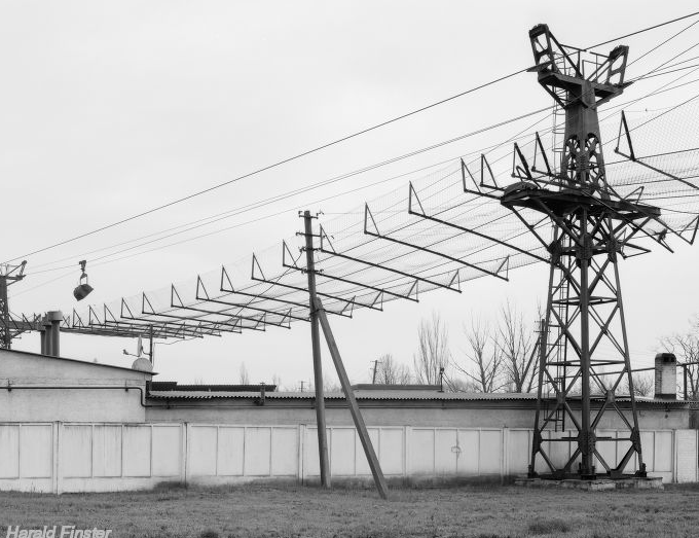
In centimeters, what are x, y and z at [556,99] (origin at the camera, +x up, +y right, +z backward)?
(547, 668, -3262)

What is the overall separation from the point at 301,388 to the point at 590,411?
84.9ft

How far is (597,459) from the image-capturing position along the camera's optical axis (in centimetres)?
3693

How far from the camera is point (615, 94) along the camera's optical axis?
32.7 m

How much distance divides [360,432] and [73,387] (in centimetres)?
1089

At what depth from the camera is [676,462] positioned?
39.4 m

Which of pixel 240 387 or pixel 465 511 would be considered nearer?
pixel 465 511

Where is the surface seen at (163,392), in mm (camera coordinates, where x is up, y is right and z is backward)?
(-4774, -7180, -38738)

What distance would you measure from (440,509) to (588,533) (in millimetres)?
6845

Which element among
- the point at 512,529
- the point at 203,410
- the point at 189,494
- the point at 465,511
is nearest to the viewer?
the point at 512,529

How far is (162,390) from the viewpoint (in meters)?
40.8

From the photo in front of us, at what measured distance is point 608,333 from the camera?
110 feet

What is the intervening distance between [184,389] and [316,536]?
2475cm

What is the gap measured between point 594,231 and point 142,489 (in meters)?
17.5

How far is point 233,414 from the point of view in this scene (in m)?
35.7

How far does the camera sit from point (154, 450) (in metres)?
34.2

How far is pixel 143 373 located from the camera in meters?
35.3

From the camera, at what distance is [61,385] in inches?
1300

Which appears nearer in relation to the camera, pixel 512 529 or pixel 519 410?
pixel 512 529

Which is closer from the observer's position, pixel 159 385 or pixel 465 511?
pixel 465 511

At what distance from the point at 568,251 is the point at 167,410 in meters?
14.8

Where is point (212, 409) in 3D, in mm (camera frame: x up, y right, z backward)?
(-4986, -4858, -35458)

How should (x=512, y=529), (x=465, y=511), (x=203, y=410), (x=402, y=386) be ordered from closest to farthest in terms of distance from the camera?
(x=512, y=529), (x=465, y=511), (x=203, y=410), (x=402, y=386)
